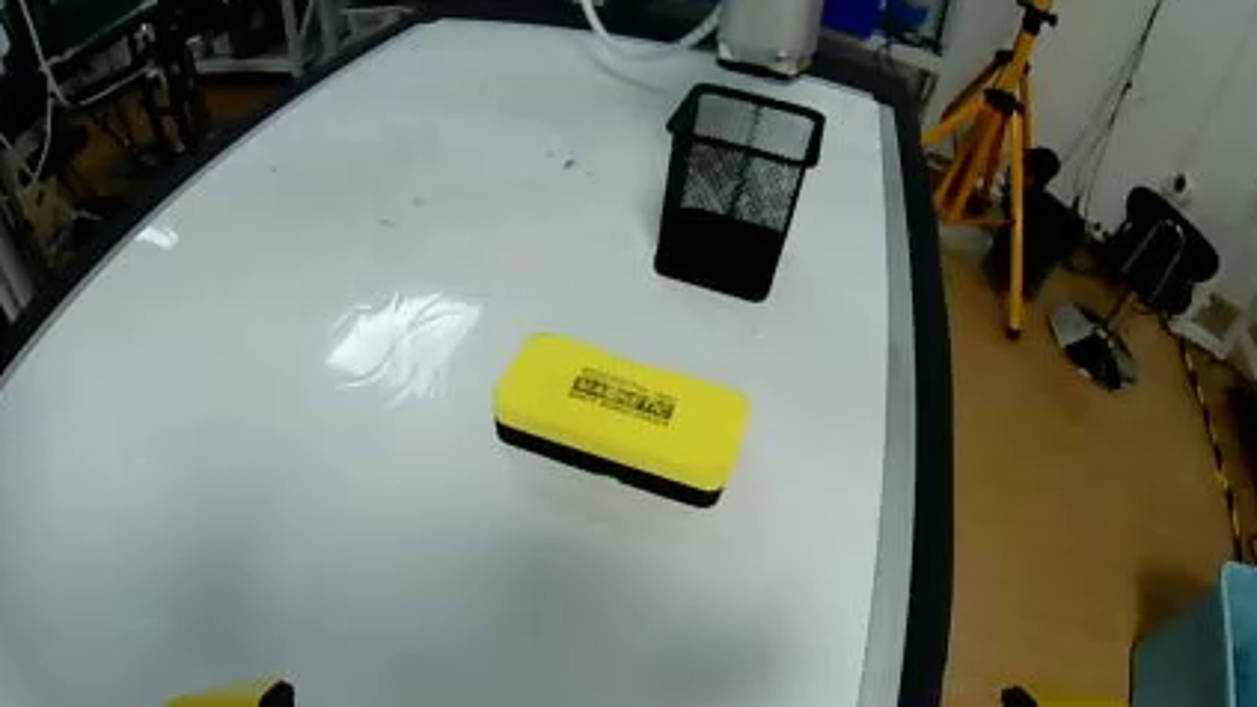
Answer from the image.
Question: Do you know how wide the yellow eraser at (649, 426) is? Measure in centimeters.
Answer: 5.2 cm

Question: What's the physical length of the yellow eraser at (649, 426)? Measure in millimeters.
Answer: 110 mm

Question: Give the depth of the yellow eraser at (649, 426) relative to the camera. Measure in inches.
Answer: 10.7 in

